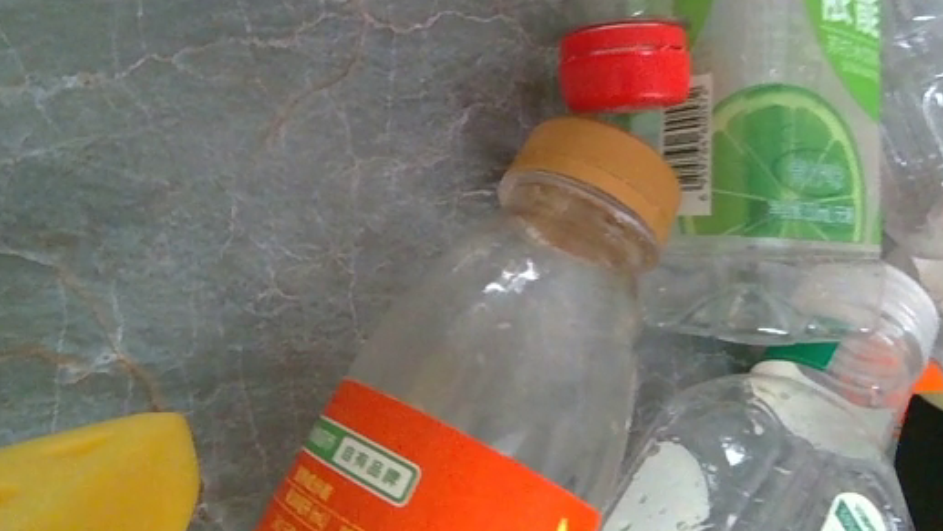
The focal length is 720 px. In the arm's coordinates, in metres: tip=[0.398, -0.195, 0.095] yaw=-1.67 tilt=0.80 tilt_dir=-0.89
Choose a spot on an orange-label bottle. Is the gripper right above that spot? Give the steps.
Orange-label bottle: at (453, 457)
Spot straight below the gripper: (422, 383)
Gap right in the picture ≈ 0.001 m
Gap up in the picture ≈ -0.011 m
Picture right, in the arm's axes = (cos(yaw), sin(yaw)) = (cos(-1.67), sin(-1.67)) = (-0.099, -0.995)
Picture up, in the arm's axes = (-sin(yaw), cos(yaw)) = (0.995, -0.099)
Move = gap right * picture right + gap up * picture up = 0.001 * (-0.099, -0.995) + (-0.011) * (0.995, -0.099) = (-0.011, 0.000) m
Target = tip + move = (0.398, -0.195) + (-0.011, 0.000) = (0.387, -0.195) m
Distance to move = sqrt((-0.011)^2 + 0.000^2) = 0.011 m
Lined up (within 0.02 m)? 0.011 < 0.02, so yes
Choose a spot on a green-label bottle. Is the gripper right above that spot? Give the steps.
Green-label bottle: at (781, 128)
Spot straight below the gripper: (422, 383)
Gap right in the picture ≈ 0.085 m
Gap up in the picture ≈ 0.048 m
Picture right, in the arm's axes = (cos(yaw), sin(yaw)) = (cos(-1.67), sin(-1.67)) = (-0.099, -0.995)
Picture up, in the arm's axes = (-sin(yaw), cos(yaw)) = (0.995, -0.099)
Move = gap right * picture right + gap up * picture up = 0.085 * (-0.099, -0.995) + 0.048 * (0.995, -0.099) = (0.039, -0.089) m
Target = tip + move = (0.398, -0.195) + (0.039, -0.089) = (0.437, -0.284) m
Distance to move = sqrt(0.039^2 + (-0.089)^2) = 0.097 m
Lined up (within 0.02 m)? 0.097 >= 0.02, so no
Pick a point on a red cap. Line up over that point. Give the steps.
Red cap: at (626, 64)
Spot straight below the gripper: (422, 383)
Gap right in the picture ≈ 0.049 m
Gap up in the picture ≈ 0.061 m
Picture right, in the arm's axes = (cos(yaw), sin(yaw)) = (cos(-1.67), sin(-1.67)) = (-0.099, -0.995)
Picture up, in the arm's axes = (-sin(yaw), cos(yaw)) = (0.995, -0.099)
Move = gap right * picture right + gap up * picture up = 0.049 * (-0.099, -0.995) + 0.061 * (0.995, -0.099) = (0.056, -0.055) m
Target = tip + move = (0.398, -0.195) + (0.056, -0.055) = (0.454, -0.250) m
Distance to move = sqrt(0.056^2 + (-0.055)^2) = 0.078 m
Lined up before moving (within 0.02 m)? 0.078 >= 0.02, so no
